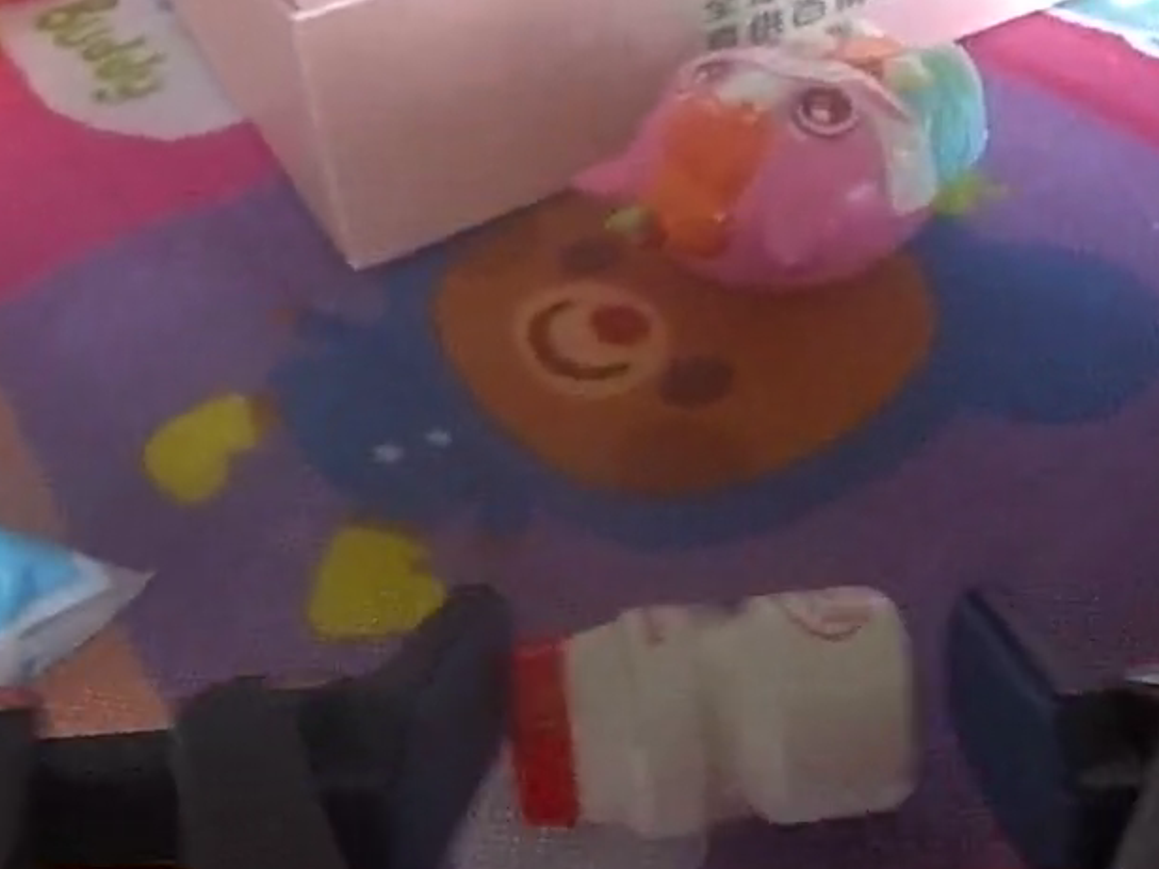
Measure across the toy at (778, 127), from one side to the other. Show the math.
True size ≈ 4.3 cm
Edges: (705, 57), (902, 246)
Apparent size = √((902 − 705)² + (246 − 57)²) = 273 px
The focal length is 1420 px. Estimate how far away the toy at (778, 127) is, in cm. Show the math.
Distance from the camera = focal length × true size ÷ apparent size = 1420 × 4.3 ÷ 273 = 22.4 cm
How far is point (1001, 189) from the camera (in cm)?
25.4
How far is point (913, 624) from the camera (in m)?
0.18
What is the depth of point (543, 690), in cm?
13.5
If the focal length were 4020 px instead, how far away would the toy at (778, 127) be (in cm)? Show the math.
Distance from the camera = focal length × true size ÷ apparent size = 4020 × 4.3 ÷ 273 = 63.3 cm
